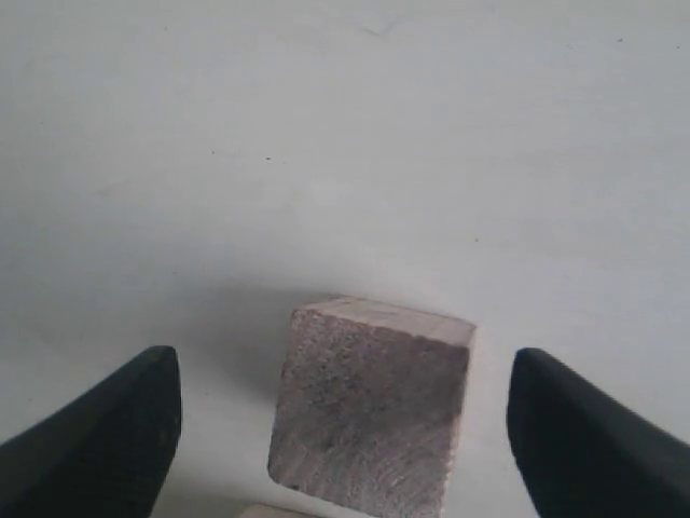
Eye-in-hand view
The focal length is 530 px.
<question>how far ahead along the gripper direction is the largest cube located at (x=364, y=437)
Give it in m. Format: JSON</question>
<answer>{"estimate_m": 0.011}</answer>
